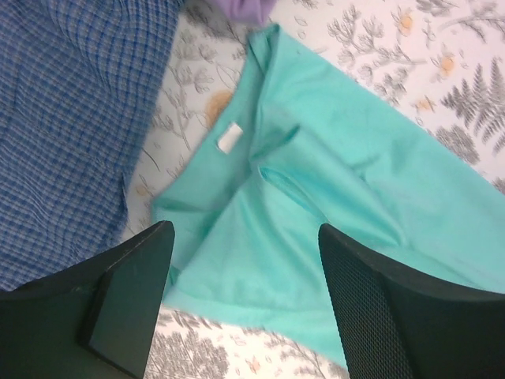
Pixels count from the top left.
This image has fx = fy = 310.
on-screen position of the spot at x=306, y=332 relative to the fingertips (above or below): Below
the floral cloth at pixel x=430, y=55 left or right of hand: Right
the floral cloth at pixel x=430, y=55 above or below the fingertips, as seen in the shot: Above
